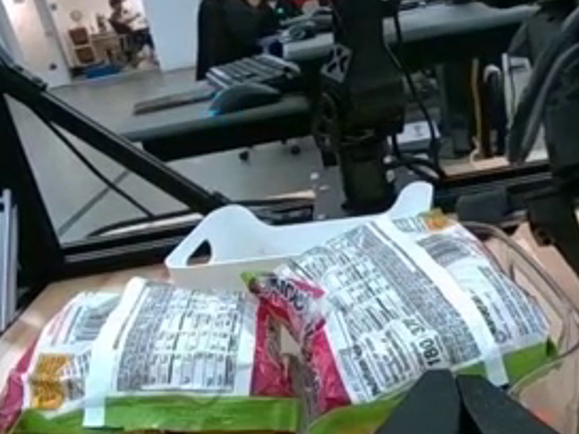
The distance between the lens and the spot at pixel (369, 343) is 0.27 meters.
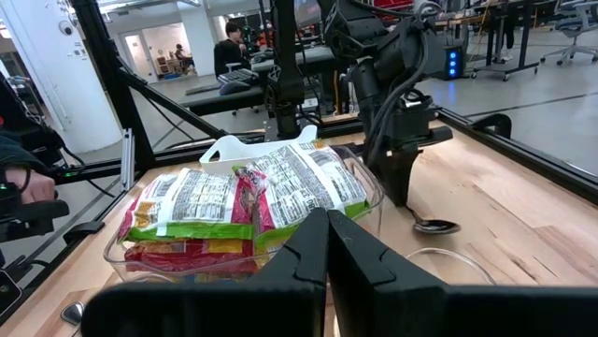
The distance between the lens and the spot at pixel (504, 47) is 4.87 meters.
